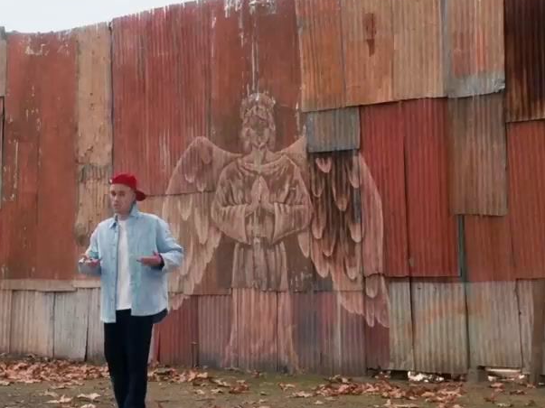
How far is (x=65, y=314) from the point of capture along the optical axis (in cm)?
1126

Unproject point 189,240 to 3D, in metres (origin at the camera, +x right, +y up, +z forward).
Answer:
(-1.02, -0.45, 10.65)

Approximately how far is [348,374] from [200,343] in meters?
1.93

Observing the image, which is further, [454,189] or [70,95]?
[70,95]

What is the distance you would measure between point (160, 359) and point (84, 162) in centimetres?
278

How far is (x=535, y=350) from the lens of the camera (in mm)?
8836

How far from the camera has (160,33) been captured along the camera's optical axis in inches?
436

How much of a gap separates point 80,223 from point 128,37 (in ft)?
8.15

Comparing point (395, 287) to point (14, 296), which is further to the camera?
point (14, 296)

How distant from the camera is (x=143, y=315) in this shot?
236 inches

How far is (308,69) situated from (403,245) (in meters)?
2.32

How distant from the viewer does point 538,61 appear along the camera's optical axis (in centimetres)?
895

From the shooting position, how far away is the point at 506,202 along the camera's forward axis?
9034 mm

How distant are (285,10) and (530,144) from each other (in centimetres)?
329

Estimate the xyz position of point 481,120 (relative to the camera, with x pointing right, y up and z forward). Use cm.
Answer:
(216, 86, 922)

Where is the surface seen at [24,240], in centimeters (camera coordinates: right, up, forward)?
(-329, -48, 1146)

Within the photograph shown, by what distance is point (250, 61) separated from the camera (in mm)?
10504

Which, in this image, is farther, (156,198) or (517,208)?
(156,198)

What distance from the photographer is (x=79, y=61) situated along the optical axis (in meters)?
11.6

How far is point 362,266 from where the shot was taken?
31.8 feet

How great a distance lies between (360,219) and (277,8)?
8.94 ft
